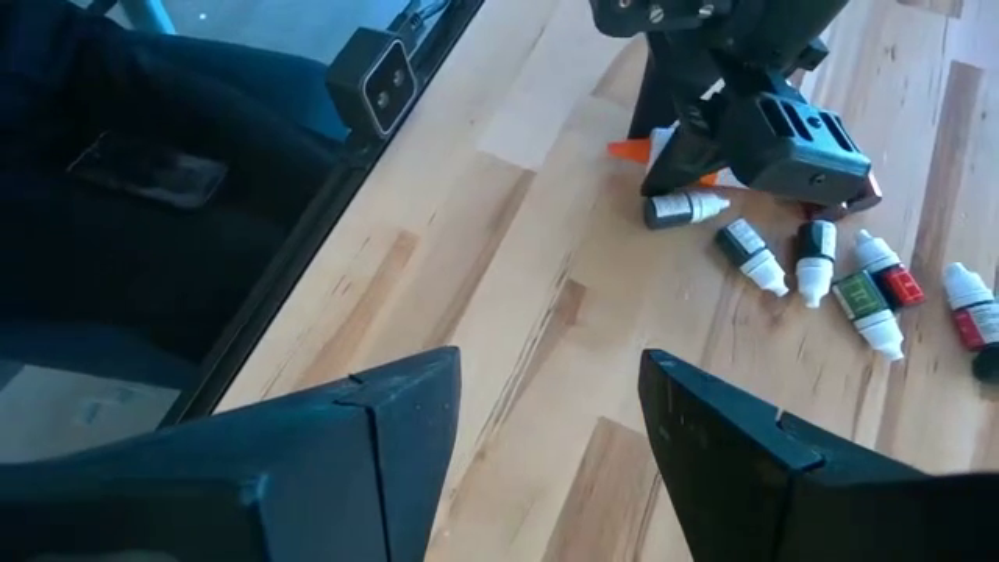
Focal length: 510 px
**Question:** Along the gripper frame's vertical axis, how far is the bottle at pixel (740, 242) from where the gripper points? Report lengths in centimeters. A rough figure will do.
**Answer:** Move 2cm down.

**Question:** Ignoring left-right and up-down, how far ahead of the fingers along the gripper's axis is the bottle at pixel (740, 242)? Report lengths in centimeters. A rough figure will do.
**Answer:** 17cm in the pointing direction.

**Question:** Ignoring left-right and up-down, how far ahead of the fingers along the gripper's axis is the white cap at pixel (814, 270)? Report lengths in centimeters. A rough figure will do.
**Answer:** 16cm in the pointing direction.

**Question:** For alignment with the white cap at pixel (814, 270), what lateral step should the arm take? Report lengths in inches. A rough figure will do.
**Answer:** Maybe 6in right.

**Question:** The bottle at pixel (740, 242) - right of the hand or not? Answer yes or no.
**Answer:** yes

